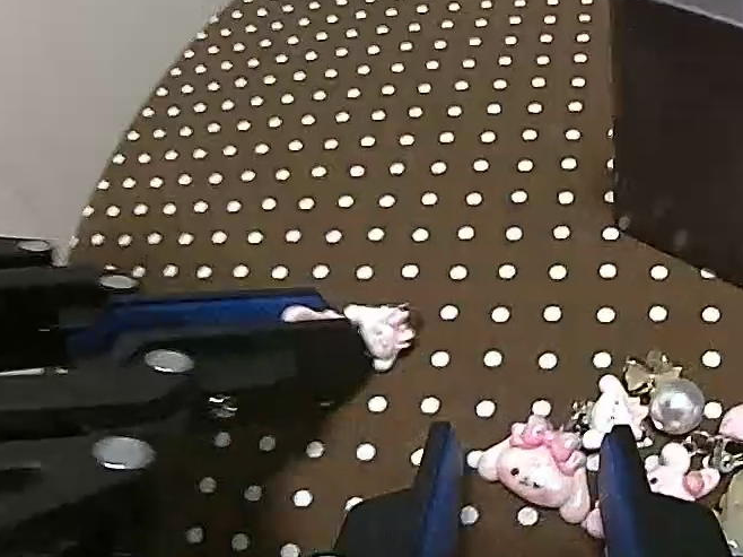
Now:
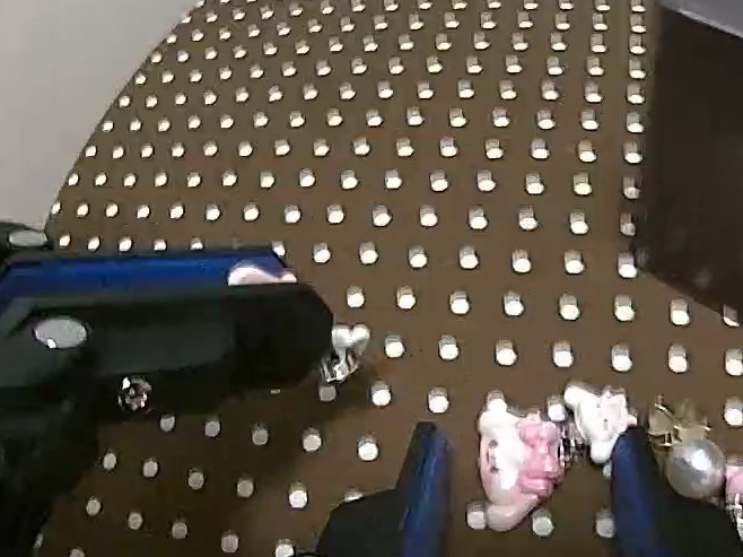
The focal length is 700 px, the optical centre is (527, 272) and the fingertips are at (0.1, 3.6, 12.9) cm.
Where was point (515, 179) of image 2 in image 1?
[507, 160]
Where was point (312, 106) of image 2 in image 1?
[322, 107]
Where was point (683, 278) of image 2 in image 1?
[662, 241]
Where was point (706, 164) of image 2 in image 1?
[674, 135]
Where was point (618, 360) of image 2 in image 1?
[602, 314]
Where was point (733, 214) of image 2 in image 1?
[706, 180]
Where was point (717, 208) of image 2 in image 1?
[690, 175]
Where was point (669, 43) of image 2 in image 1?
[623, 20]
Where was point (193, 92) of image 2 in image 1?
[211, 100]
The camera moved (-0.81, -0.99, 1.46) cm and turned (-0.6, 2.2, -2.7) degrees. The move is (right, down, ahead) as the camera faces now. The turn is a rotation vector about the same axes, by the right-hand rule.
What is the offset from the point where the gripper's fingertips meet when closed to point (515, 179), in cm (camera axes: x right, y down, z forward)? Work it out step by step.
In image 1: (507, 160)
Lens distortion: small
With the camera's turn undone = (507, 160) rotated by (0.6, -2.2, 2.7) degrees = (486, 151)
Disparity in x = 486 − 515 = -29 px
Pixels from centre = 486 − 527 = -41 px
Depth = (focal length × move right − pixels from centre × move ahead) / disparity = (700 × (-0.81) − (-41) × 1.46) / (-29) = (-567 − (-59.86)) / (-29) = -507.14 / (-29) = 17.5 cm
Right of the camera = (x − centre x) × depth / focal length = (515 − 527) × 17.5 / 700 = -0.3 cm
Down from the camera = (y − centre y) × depth / focal length = (179 − 272) × 17.5 / 700 = -2.3 cm
Offset = (right, down, depth) − fingertips = (-0.3, -2.3, 17.5) − (0.1, 3.6, 12.9) = (-0.4, -5.9, 4.6) cm
Would the fingertips close on that exact spot? no
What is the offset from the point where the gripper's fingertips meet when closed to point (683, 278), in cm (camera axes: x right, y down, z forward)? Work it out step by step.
In image 1: (662, 241)
Lens distortion: small
With the camera's turn undone = (662, 241) rotated by (0.6, -2.2, 2.7) degrees = (636, 240)
Disparity in x = 636 − 683 = -47 px
Pixels from centre = 636 − 527 = 109 px
Depth = (focal length × move right − pixels from centre × move ahead) / disparity = (700 × (-0.81) − 109 × 1.46) / (-47) = (-567 − 159.14) / (-47) = -726.14 / (-47) = 15.4 cm
Right of the camera = (x − centre x) × depth / focal length = (683 − 527) × 15.4 / 700 = 3.4 cm
Down from the camera = (y − centre y) × depth / focal length = (278 − 272) × 15.4 / 700 = 0.1 cm
Offset = (right, down, depth) − fingertips = (3.4, 0.1, 15.4) − (0.1, 3.6, 12.9) = (3.3, -3.5, 2.5) cm
Would the fingertips close on that exact spot? no
